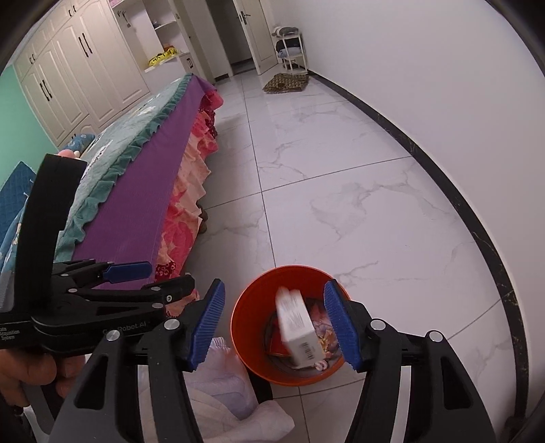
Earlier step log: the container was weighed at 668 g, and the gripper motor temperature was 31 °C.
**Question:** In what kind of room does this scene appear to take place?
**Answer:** A bedroom.

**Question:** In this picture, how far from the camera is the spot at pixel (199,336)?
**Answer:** 7.4 cm

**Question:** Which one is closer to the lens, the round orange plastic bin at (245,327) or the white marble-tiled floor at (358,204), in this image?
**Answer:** the round orange plastic bin

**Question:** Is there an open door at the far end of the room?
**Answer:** Yes, there is.

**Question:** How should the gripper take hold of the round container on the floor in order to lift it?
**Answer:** Grip its rim firmly and keep it upright.

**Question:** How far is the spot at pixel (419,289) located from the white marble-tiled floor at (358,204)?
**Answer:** 39.2 cm

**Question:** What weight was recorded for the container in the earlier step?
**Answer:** The recorded weight of the container was 668 g.

